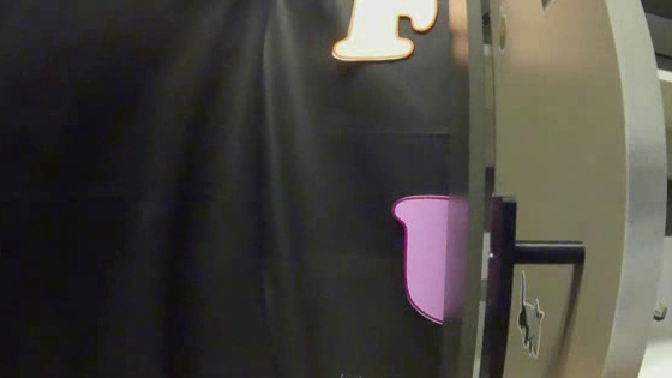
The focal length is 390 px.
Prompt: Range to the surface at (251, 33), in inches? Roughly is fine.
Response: Its depth is about 32 in.

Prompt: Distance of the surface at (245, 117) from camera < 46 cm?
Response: No.

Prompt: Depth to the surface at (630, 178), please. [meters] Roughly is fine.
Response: Around 0.09 m.

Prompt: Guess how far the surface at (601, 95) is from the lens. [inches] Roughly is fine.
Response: Looks like 4 in.

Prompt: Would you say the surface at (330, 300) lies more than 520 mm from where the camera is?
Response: Yes.

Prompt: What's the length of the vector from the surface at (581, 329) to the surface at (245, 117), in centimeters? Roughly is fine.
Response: The distance is about 78 cm.

